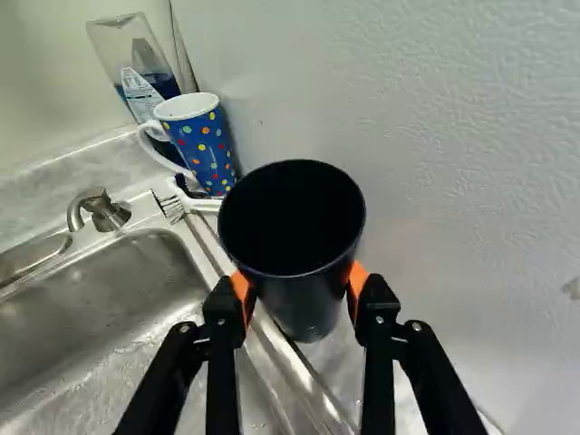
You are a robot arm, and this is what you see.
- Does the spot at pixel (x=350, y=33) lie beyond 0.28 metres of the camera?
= Nope
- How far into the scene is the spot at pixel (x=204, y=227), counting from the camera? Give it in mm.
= 336
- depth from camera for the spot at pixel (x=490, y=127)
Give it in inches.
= 3.8
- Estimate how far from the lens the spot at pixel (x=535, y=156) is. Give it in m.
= 0.088
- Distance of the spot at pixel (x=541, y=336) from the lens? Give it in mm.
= 121
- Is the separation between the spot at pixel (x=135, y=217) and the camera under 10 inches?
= Nope
